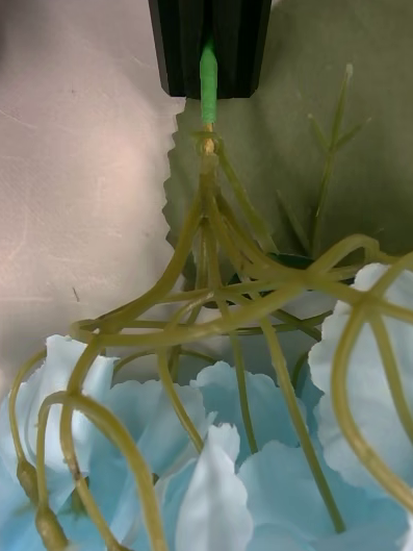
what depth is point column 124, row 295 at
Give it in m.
0.115 m

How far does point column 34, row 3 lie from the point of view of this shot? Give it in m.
0.108 m

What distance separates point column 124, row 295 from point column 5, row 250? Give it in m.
0.036 m

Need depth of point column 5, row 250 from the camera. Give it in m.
0.114 m

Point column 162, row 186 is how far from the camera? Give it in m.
0.112 m

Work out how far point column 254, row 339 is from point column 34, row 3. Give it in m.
0.109 m

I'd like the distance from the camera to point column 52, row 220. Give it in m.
0.113 m

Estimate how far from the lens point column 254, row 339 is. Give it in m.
0.122 m

